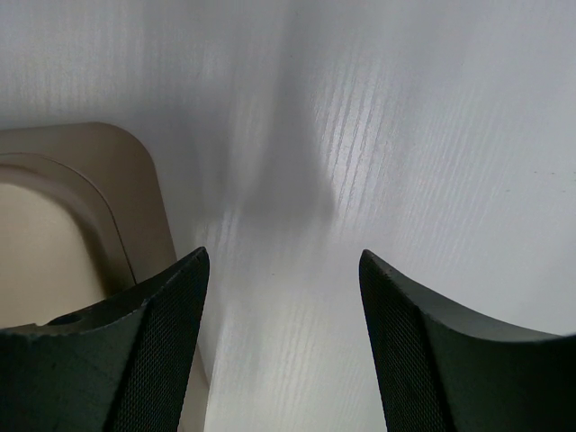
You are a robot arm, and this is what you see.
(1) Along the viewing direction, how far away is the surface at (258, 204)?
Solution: 17 centimetres.
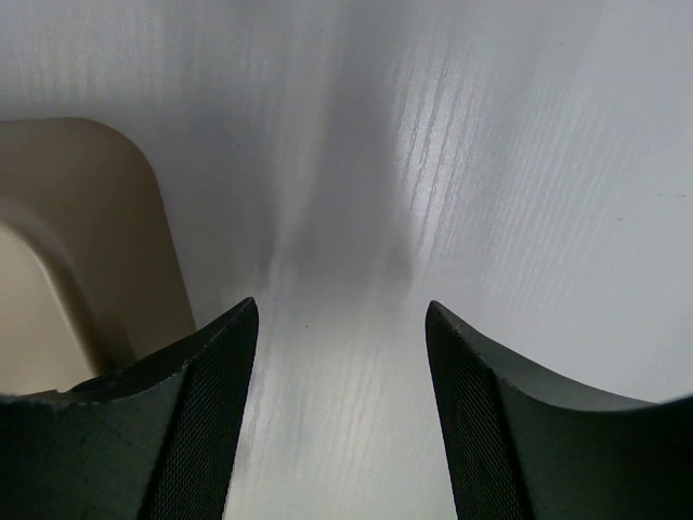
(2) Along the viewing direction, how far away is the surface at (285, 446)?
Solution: 20 centimetres.
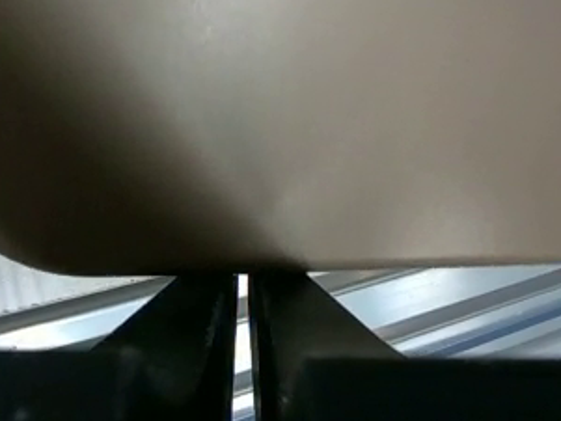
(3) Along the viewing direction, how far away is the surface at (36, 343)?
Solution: 18 centimetres.
